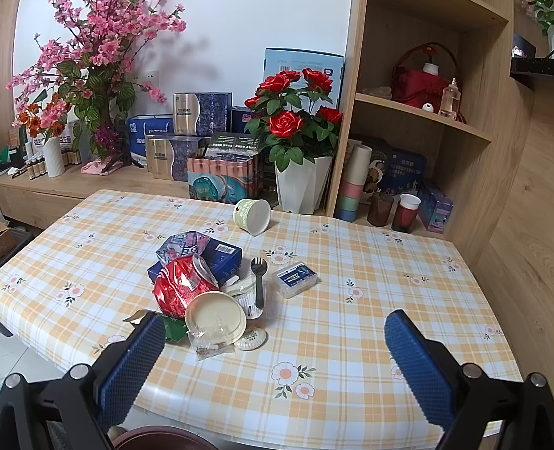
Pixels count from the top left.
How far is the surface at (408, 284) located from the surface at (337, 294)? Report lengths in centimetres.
17.9 cm.
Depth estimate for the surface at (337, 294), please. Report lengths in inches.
20.0 in.
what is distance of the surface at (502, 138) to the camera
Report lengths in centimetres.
53.7 cm.
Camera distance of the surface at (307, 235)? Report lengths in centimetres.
68.1 cm.
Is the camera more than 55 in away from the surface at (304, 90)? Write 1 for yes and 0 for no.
0
